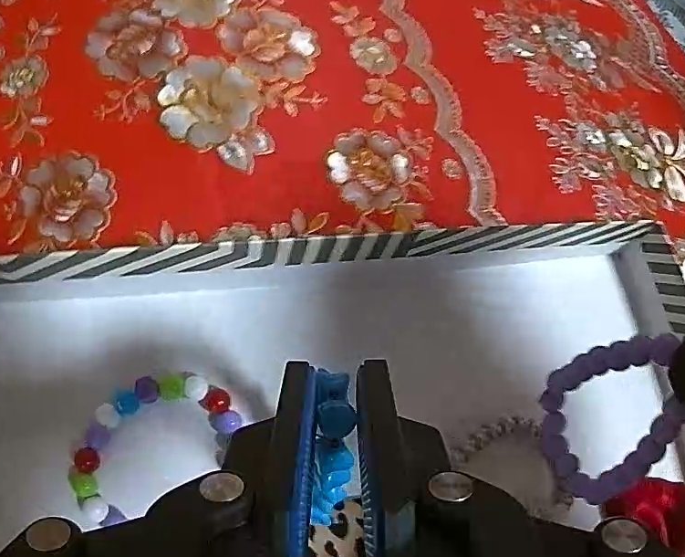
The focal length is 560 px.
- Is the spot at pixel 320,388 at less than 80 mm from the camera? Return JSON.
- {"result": false}
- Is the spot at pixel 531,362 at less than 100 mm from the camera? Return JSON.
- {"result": false}
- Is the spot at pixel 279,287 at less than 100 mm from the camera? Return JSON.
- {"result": false}
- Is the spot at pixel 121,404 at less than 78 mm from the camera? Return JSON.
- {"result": false}
